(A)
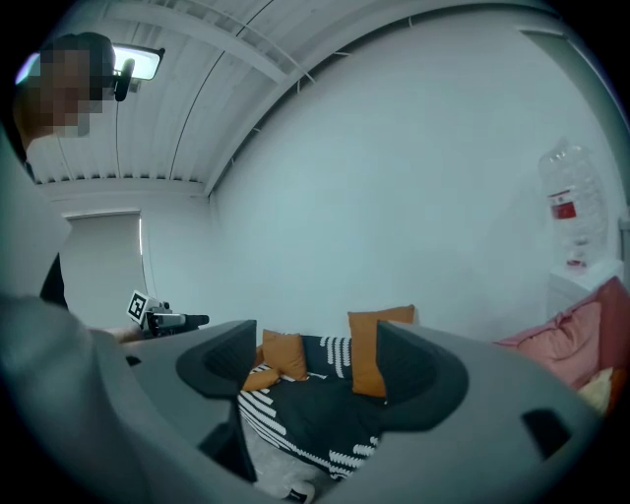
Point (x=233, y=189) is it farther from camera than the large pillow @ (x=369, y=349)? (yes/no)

yes

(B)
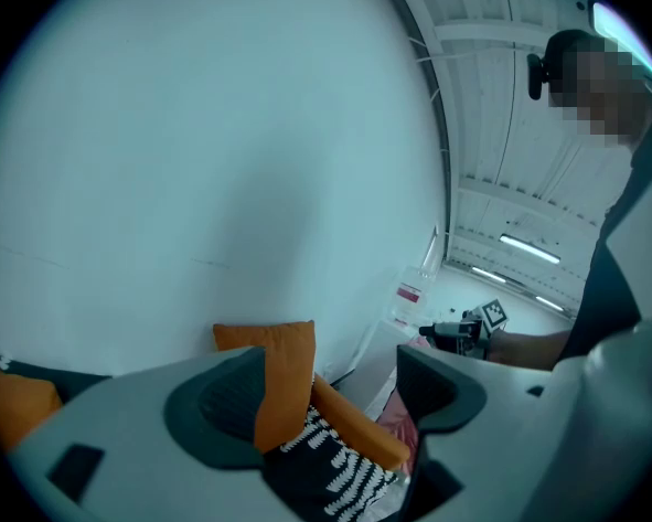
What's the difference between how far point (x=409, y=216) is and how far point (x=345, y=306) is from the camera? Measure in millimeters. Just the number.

317

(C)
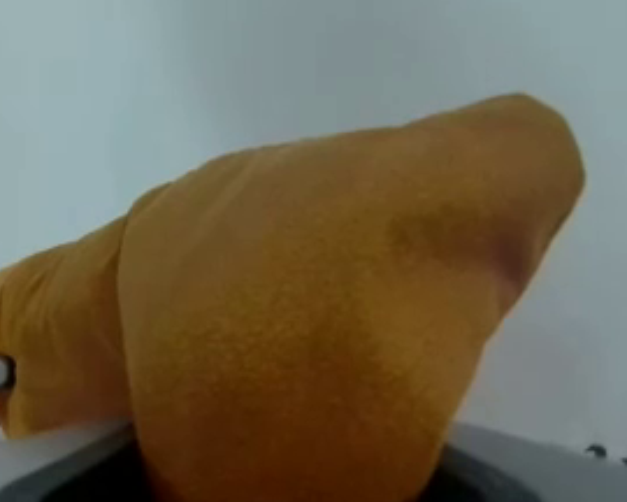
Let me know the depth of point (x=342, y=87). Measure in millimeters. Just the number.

336

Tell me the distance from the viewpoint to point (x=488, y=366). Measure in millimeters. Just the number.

386

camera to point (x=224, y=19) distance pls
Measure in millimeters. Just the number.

351

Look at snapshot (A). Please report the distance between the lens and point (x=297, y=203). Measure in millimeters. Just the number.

1067

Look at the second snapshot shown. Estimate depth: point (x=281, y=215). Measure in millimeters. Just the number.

463

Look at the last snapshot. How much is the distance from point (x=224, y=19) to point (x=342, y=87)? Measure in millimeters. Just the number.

167

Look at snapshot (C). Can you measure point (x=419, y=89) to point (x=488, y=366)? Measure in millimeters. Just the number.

311

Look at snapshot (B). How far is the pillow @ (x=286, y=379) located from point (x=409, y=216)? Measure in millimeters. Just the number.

1335

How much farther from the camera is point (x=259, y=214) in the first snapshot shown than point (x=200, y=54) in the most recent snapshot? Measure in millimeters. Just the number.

958

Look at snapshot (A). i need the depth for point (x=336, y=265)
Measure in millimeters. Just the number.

931

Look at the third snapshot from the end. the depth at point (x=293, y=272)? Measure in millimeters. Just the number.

1142

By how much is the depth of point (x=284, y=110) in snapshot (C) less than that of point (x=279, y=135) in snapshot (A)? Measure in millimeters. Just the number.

758

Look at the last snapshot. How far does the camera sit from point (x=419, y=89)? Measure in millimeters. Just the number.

310

